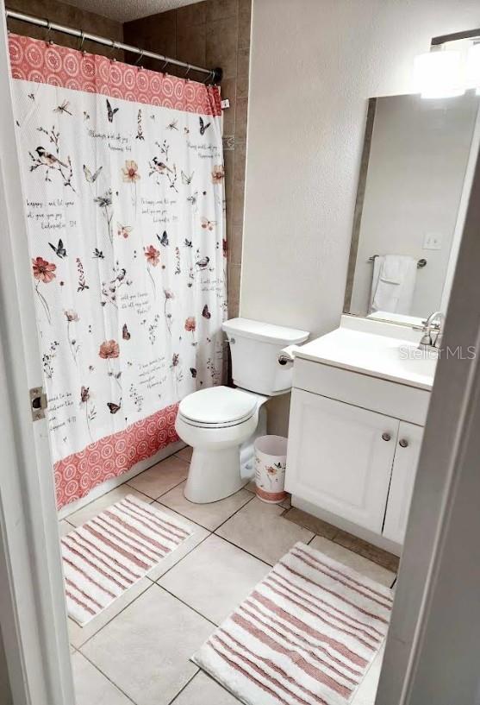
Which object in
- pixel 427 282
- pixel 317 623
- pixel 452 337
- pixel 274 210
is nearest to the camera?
pixel 452 337

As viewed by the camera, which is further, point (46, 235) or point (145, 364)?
point (145, 364)

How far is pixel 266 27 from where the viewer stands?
2.12 m

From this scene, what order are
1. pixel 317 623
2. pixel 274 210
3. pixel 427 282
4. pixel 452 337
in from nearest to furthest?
1. pixel 452 337
2. pixel 317 623
3. pixel 427 282
4. pixel 274 210

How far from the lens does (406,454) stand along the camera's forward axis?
1716mm

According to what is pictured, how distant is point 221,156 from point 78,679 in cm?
228

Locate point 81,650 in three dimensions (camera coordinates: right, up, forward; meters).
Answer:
(-0.51, -0.97, 1.49)

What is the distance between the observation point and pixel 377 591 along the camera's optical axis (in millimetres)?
1759

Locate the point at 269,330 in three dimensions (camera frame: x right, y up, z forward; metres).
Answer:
(0.15, 0.12, 2.37)

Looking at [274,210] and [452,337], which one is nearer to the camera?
[452,337]

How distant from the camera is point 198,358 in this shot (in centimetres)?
257

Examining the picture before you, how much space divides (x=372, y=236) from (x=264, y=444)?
3.75ft

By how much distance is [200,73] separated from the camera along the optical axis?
233 centimetres

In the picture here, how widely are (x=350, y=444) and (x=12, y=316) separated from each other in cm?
141

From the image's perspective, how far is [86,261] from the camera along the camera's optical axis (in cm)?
189

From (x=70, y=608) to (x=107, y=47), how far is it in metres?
2.64

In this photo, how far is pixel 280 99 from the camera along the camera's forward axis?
2.17 metres

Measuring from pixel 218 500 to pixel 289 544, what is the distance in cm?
42

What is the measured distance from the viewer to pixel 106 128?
6.04 feet

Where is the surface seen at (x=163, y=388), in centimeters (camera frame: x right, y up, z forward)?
(-40, -19, 239)

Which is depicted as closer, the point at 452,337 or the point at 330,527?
the point at 452,337

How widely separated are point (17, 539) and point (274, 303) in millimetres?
1772

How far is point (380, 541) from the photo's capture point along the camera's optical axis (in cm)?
196
